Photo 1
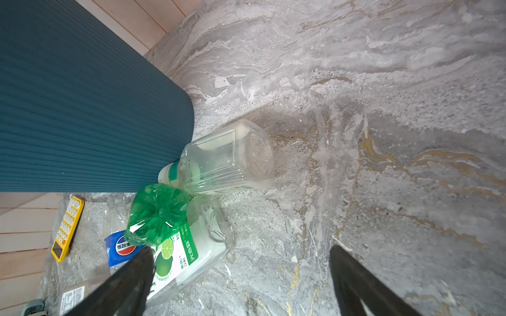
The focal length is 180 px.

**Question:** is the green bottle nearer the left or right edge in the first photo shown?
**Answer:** left

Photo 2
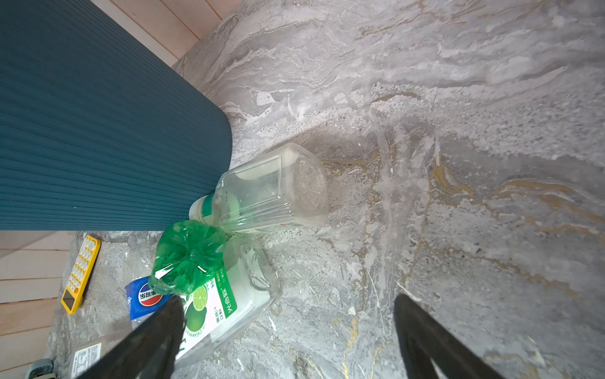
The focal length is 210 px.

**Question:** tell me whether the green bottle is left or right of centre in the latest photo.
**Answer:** left

